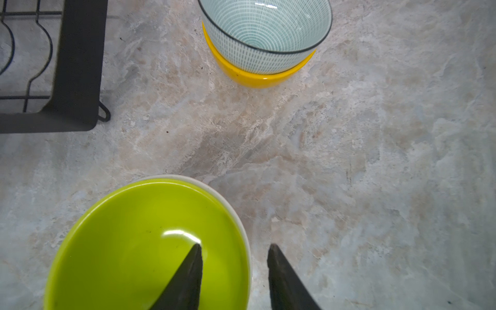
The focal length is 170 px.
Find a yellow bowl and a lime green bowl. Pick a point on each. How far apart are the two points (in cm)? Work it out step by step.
Yellow bowl: at (250, 80), depth ~ 16.2 cm
Lime green bowl: at (126, 246), depth ~ 13.2 cm
Gap across the image ~ 16.1 cm
Depth gap = 16.2 - 13.2 = 3.0 cm
Straight-line distance = sqrt(gap across the image**2 + depth gap**2) = sqrt(16.1**2 + 3.0**2) = 16.4 cm
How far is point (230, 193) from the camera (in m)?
0.200
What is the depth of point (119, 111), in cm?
20.6
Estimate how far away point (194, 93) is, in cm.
21.3
